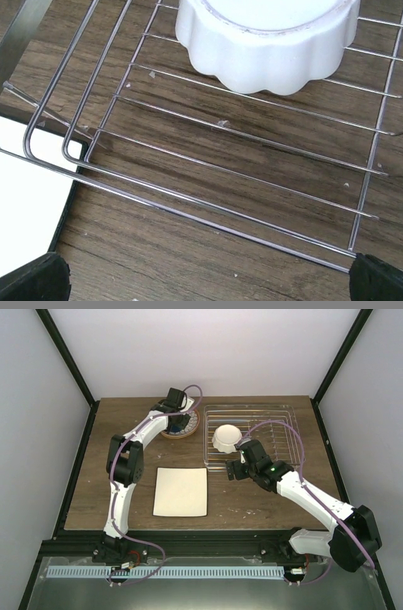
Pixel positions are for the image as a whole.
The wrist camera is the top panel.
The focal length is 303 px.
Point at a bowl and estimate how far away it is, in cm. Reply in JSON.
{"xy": [267, 33], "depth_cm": 18.5}
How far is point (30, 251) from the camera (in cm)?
23.2
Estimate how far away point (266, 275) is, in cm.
21.8
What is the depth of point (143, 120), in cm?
25.5
